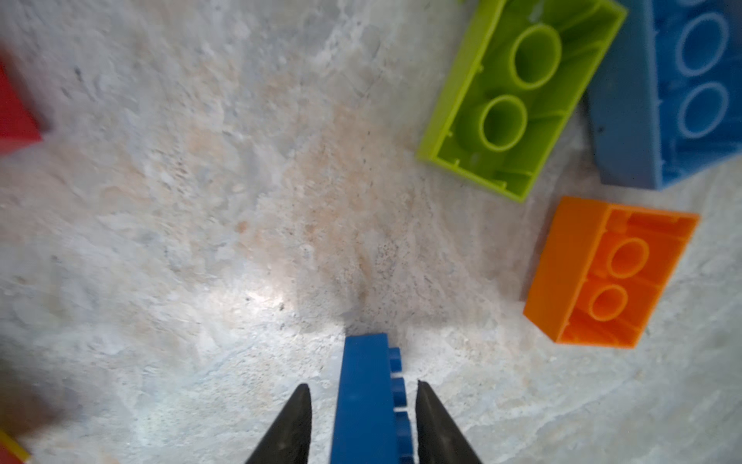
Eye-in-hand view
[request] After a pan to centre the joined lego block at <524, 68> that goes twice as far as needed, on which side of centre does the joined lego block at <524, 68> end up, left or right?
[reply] Left
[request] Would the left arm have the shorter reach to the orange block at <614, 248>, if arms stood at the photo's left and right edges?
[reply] No
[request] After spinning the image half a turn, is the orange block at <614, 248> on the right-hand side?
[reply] No
